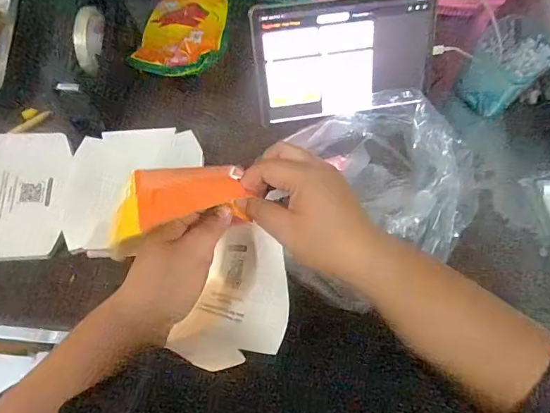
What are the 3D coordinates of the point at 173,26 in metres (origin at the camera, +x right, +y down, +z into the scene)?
(-0.156, -0.276, 0.634)

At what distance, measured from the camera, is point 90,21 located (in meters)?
0.56

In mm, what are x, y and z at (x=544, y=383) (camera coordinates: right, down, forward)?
(173, 114, 261)

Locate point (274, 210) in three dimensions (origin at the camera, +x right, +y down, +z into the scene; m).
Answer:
(0.000, 0.003, 0.301)

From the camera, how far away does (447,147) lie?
0.55 meters

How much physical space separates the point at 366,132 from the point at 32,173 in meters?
0.46

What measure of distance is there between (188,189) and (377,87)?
1.328 ft

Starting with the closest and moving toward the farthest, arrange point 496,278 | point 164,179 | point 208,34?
point 164,179
point 496,278
point 208,34

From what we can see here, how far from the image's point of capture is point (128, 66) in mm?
627

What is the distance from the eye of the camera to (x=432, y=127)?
1.826 ft

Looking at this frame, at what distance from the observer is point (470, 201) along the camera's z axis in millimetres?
553

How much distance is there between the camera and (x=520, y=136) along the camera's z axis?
614mm

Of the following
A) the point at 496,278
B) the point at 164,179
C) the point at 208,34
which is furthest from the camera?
the point at 208,34

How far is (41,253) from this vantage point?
0.54 metres

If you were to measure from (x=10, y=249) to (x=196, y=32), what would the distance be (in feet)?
1.30

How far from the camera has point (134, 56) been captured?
62.8 cm

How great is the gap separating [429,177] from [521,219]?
0.16 meters

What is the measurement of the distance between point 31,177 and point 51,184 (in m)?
0.03

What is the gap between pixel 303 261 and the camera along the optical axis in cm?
30.1

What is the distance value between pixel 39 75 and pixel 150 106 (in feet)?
0.69

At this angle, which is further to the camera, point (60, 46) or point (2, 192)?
point (60, 46)

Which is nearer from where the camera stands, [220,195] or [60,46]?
[220,195]
